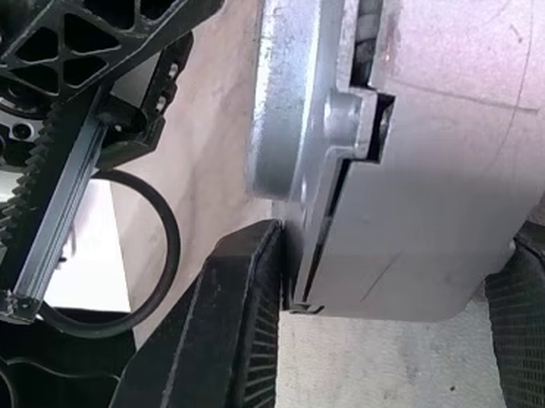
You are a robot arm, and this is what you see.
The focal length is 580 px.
Judging from the image, how far is pixel [33, 125] from the motor housing at [485, 47]? Reply in plain English.
=> ~4.2 inches
What's the as-the-crow-flies distance from pixel [303, 118] to pixel [334, 129]? Reply in plain English.
=> It's about 0.5 inches.
Could you check which is nearer to the camera, the motor housing at [485, 47] or pixel [33, 125]? Reply in plain English.
=> The motor housing at [485, 47] is nearer the lens.
So how far away from us is pixel [3, 97] in this picture? Reply in plain English.
=> The camera is 5.0 inches from pixel [3, 97].
the depth at pixel [391, 110]? Reply in plain English.
=> Looks like 2.7 inches.
